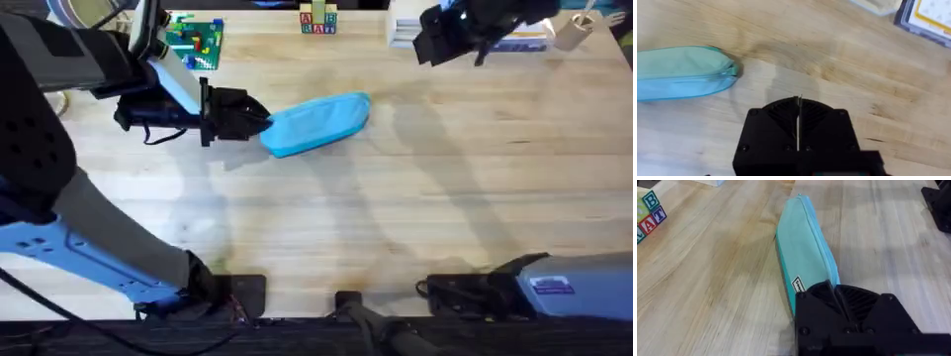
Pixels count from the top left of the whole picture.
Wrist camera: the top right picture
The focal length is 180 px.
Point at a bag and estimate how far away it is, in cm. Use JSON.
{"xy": [683, 73], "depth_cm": 24.7}
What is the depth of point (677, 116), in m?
0.34
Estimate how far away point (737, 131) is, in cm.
36.3
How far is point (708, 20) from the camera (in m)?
0.32
